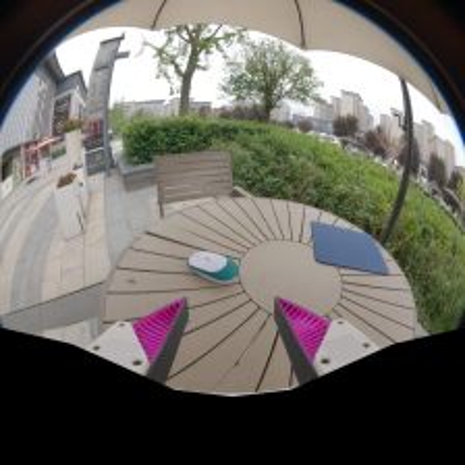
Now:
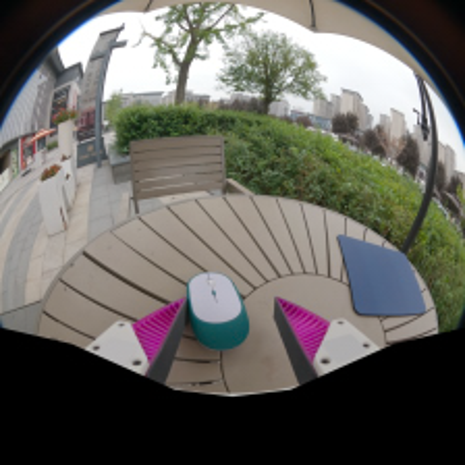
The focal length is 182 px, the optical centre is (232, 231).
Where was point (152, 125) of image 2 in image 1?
[160, 136]
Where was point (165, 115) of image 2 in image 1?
[171, 126]
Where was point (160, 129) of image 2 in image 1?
[168, 140]
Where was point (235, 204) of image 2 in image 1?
[241, 204]
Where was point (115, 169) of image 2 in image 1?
[127, 178]
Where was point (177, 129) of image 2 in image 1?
[184, 140]
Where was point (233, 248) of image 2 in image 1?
[241, 228]
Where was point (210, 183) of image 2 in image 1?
[218, 190]
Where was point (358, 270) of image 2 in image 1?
[321, 241]
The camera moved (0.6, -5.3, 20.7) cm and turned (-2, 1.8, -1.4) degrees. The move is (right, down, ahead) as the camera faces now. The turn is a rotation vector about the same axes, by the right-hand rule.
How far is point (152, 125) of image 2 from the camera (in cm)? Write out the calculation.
Same point in image 1: (160, 136)
Lens distortion: too large to triangulate
Depth by eye ≈ 234.3 cm
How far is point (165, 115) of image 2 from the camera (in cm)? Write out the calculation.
Same point in image 1: (171, 126)
Lens distortion: too large to triangulate
Depth by eye ≈ 236.6 cm
